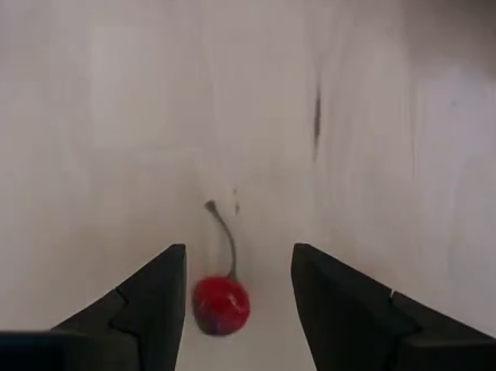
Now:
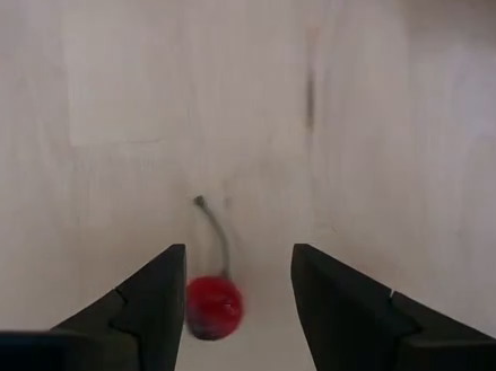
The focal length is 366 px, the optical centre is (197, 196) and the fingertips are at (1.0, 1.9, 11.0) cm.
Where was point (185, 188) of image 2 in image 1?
[198, 193]
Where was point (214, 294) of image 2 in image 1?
[222, 293]
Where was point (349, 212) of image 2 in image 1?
[350, 221]
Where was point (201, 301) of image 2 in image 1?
[210, 300]
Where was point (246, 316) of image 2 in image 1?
[252, 314]
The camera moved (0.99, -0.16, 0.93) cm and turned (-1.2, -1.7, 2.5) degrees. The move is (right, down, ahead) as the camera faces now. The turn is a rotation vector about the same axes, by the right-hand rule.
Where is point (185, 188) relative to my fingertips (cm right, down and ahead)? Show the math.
Match in image 1: (198, 193)
Lens distortion: small
With the camera's turn undone = (198, 193) rotated by (1.2, 1.7, -2.5) degrees = (209, 185)
Parallax in x = 209 − 185 = 24 px
Pixels from centre = 209 − 197 = 12 px
Depth = (focal length × move right − pixels from centre × move ahead) / parallax = (366 × 0.99 − 12 × 0.93) / 24 = (362.34 − 11.16) / 24 = 351.18 / 24 = 14.6 cm
Right of the camera = (x − centre x) × depth / focal length = (185 − 197) × 14.6 / 366 = -0.5 cm
Down from the camera = (y − centre y) × depth / focal length = (188 − 196) × 14.6 / 366 = -0.3 cm
Offset = (right, down, depth) − fingertips = (-0.5, -0.3, 14.6) − (1.0, 1.9, 11.0) = (-1.5, -2.2, 3.6) cm
Between the fingers? no
